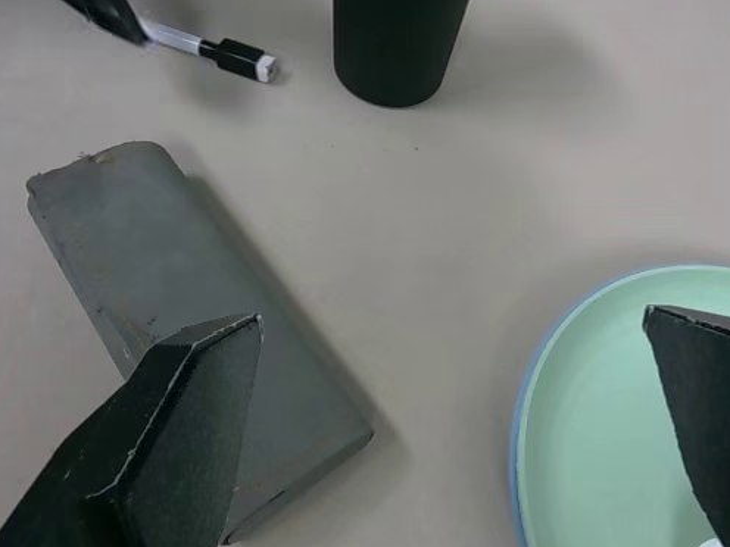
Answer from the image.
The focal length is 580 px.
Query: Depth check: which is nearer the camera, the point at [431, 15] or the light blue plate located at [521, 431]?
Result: The light blue plate located at [521, 431].
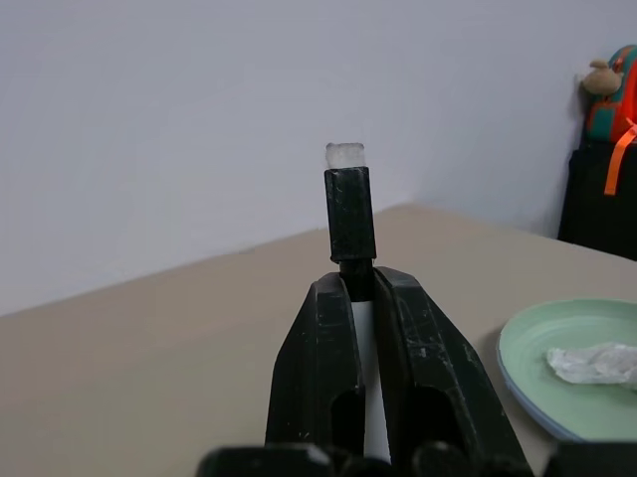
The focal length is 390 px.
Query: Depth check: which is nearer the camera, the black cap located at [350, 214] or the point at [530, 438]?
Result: The black cap located at [350, 214].
